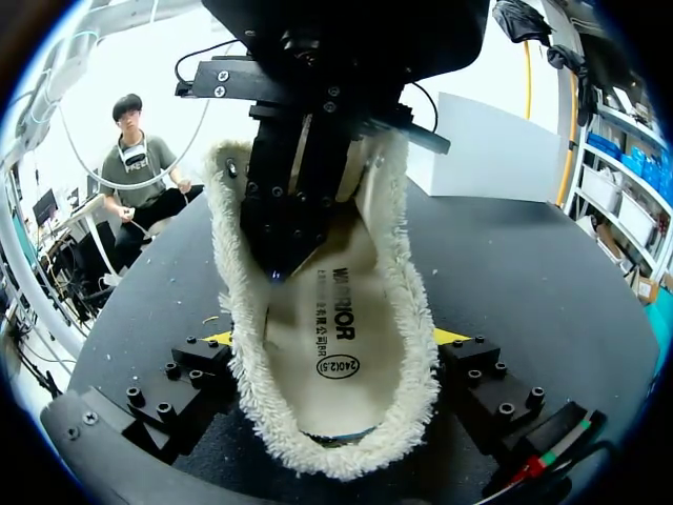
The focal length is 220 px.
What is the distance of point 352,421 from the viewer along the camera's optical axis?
0.07 m

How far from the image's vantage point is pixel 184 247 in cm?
19.6

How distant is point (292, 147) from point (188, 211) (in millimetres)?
281

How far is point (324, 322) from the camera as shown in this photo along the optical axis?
103mm

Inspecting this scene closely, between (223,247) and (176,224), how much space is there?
245 millimetres

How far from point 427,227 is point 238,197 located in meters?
0.18

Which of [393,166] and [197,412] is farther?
[393,166]

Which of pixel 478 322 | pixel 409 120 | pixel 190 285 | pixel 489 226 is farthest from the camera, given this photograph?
pixel 489 226

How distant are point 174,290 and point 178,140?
172.4 centimetres

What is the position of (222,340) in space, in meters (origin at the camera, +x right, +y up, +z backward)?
(-0.049, -0.039, -0.080)

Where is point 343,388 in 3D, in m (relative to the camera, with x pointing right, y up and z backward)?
(0.002, -0.056, -0.078)

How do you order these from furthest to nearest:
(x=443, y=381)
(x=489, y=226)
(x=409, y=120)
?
(x=489, y=226), (x=409, y=120), (x=443, y=381)

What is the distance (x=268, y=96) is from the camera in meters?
0.07

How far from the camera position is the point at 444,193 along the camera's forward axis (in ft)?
0.89

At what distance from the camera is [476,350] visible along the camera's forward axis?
0.06 meters

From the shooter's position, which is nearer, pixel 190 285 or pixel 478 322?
pixel 478 322

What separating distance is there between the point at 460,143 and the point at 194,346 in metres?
0.31

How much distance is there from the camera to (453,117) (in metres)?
0.21

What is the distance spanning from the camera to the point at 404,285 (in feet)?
0.29

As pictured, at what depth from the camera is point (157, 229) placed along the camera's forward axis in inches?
44.88

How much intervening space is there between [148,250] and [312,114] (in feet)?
0.84

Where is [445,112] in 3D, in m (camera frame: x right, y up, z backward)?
(0.126, 0.163, -0.203)

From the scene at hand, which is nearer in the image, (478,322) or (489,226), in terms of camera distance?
(478,322)
